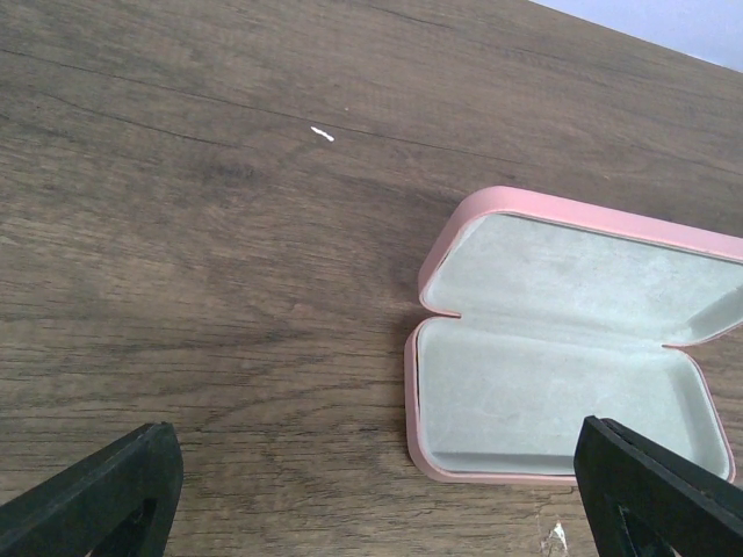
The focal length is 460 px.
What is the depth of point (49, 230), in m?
0.191
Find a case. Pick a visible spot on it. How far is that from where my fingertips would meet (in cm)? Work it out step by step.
Where the fingertips would meet: at (379, 448), depth ~ 9.5 cm
Case: at (571, 304), depth ~ 22.3 cm
Ahead = object depth - fingertip depth = 22.3 - 9.5 = 12.8 cm
Right of the fingertips ~ 9.5 cm
Down from the fingertips ~ -2.4 cm
Straight-line distance = sqrt(ahead**2 + right**2 + down**2) = sqrt(12.8**2 + 9.5**2 + (-2.4)**2) = 16.1 cm
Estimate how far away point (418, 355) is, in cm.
19.7
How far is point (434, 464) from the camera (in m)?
0.176
